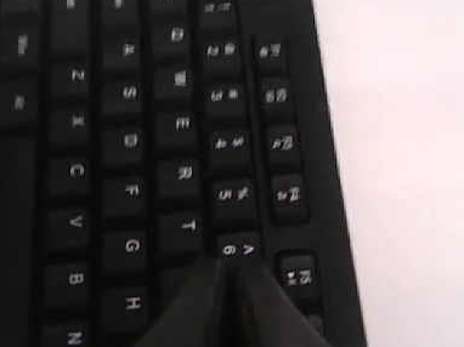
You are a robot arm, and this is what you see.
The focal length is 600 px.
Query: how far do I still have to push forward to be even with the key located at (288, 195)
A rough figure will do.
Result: 0.09 m
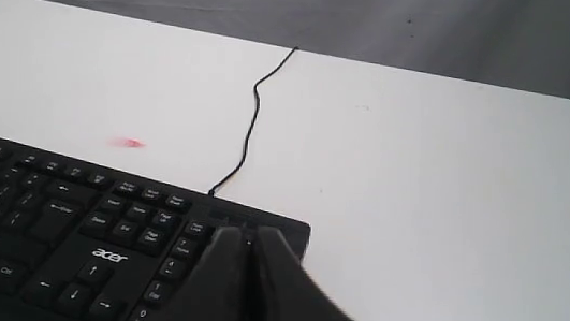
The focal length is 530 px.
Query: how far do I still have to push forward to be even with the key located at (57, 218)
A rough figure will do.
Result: 0.20 m
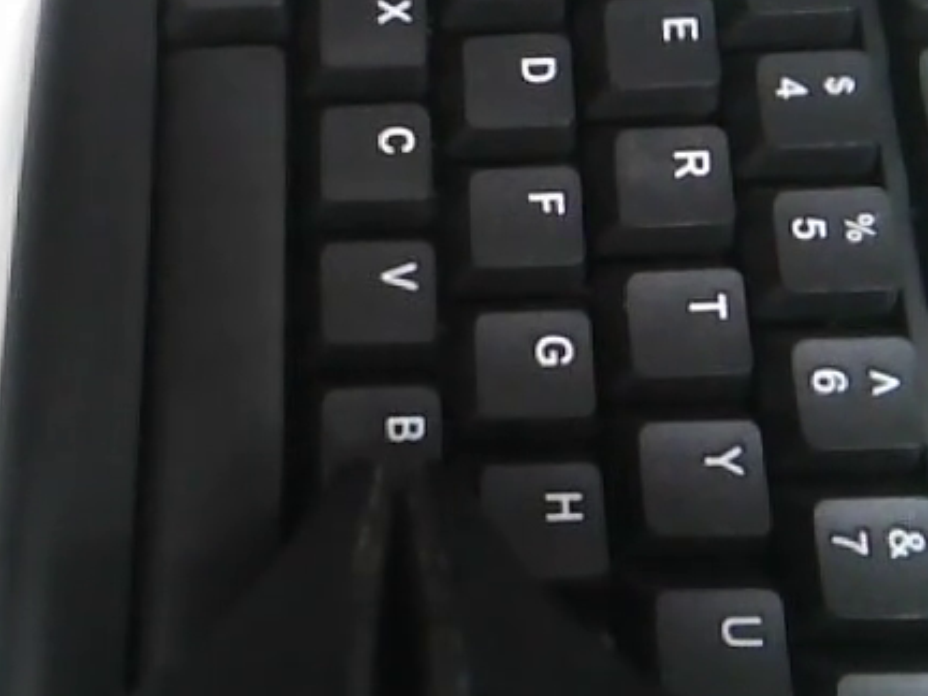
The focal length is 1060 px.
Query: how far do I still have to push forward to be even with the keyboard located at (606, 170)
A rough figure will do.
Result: 0.03 m
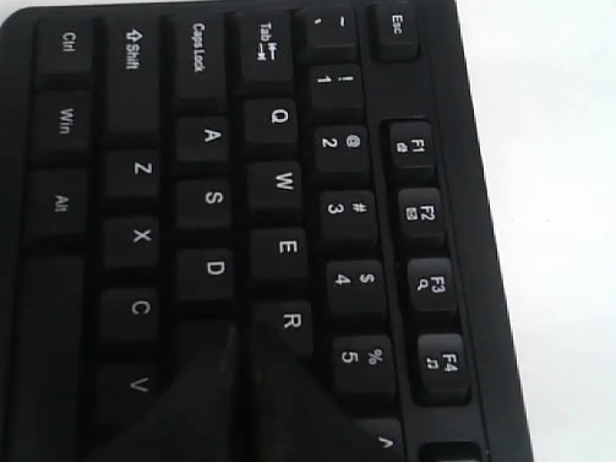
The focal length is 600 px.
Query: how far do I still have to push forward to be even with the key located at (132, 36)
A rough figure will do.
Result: 0.08 m
